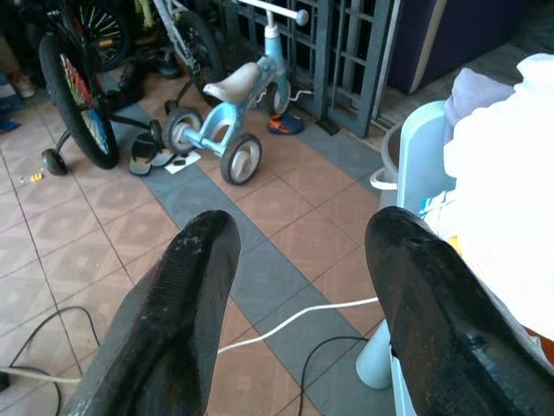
point (99,269) camera distance (centimeters): 100
point (301,29) camera range (centimeters): 124
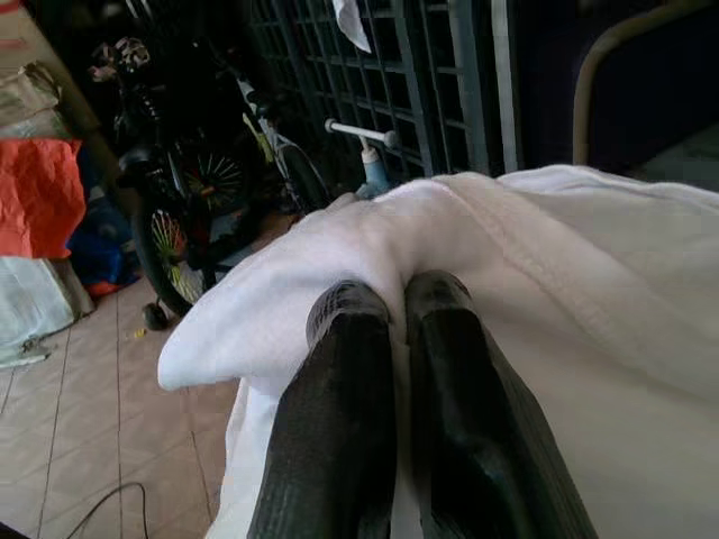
point (155,458) camera distance (centimeters): 108
point (548,341) camera range (centimeters): 10
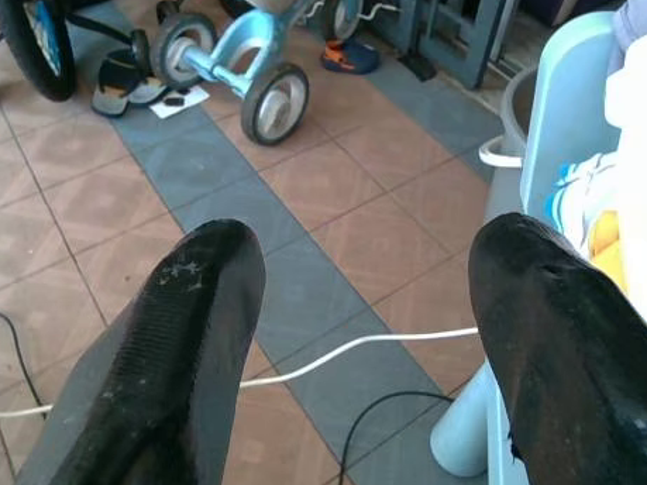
point (526,430) camera distance (centimeters): 8
point (424,202) camera range (centimeters): 110
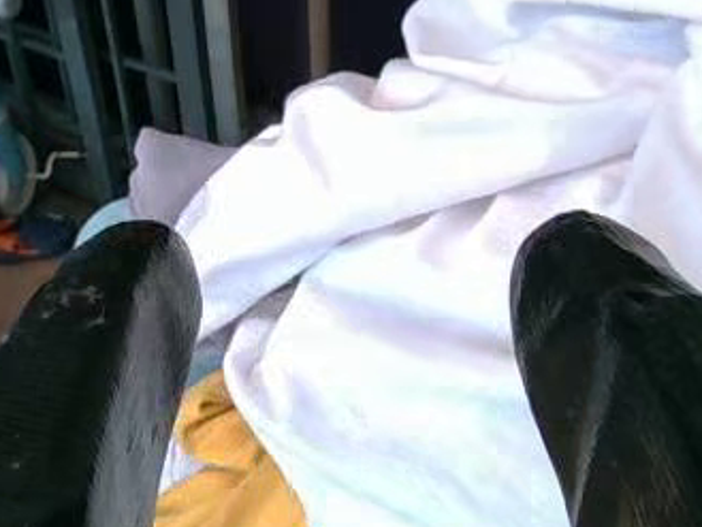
point (380,429) camera distance (centimeters): 24
point (570,86) camera range (centimeters): 26
